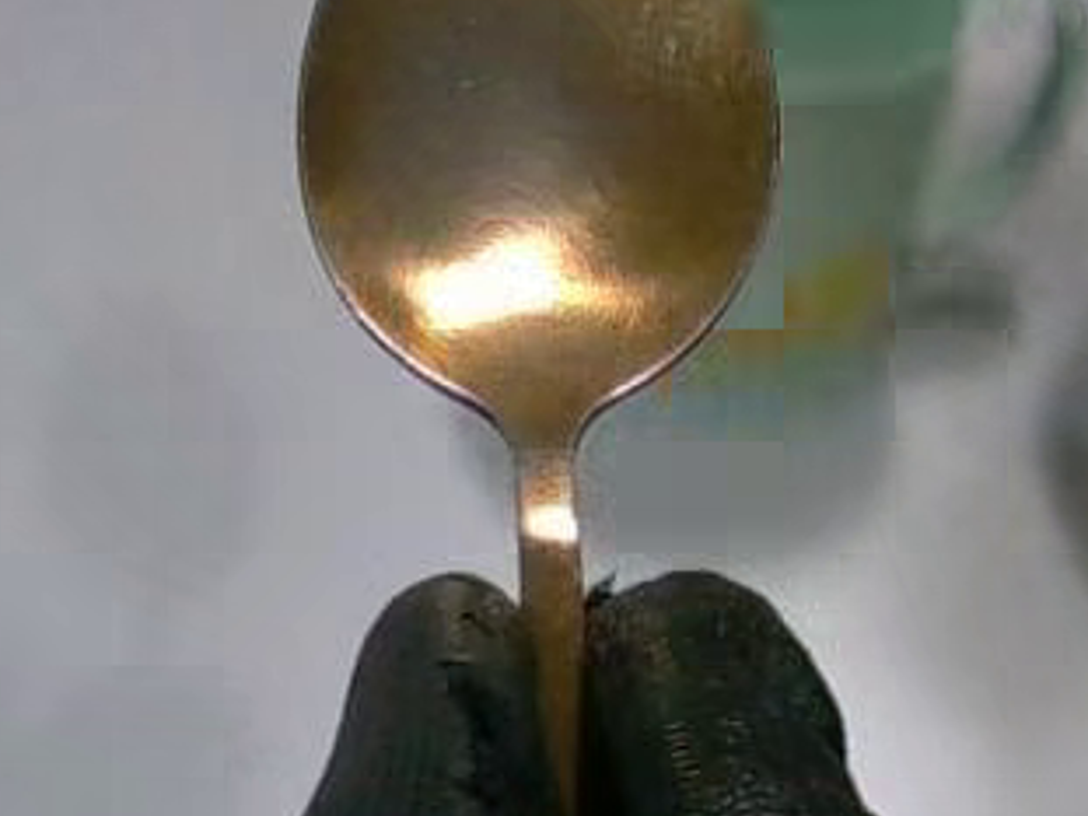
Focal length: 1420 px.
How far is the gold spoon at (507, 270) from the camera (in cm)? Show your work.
Physical size ≈ 3.6 cm
Edge pixels: (305, 205), (708, 335)
Size in pixels = √((708 - 305)² + (335 - 205)²) = 423 px
Distance from the camera = focal length × physical size / size in pixels = 1420 × 3.6 / 423 = 12.1 cm
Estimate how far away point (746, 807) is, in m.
0.069
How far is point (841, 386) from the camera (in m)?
0.269
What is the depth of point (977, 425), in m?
0.262
